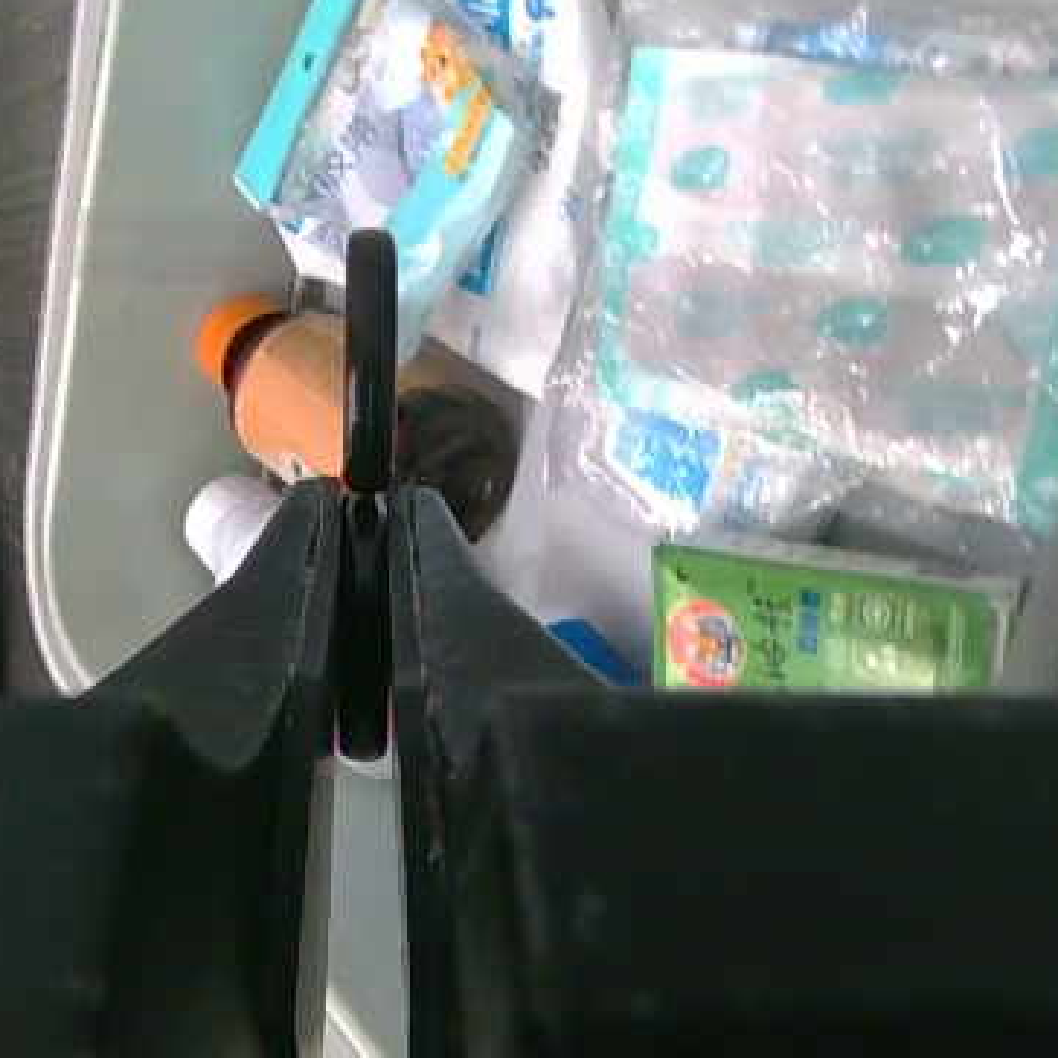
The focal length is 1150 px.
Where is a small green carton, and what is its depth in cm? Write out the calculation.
Location: (757, 614)
Opposite edges: (658, 614), (1012, 614)
Apparent span = 1012 - 658 = 354 px
Physical span ~ 5.7 cm
Depth = focal length * physical span / apparent span = 1150 * 5.7 / 354 = 18.5 cm
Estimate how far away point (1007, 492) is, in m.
0.17
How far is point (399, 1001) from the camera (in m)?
0.21
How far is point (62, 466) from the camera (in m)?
0.31
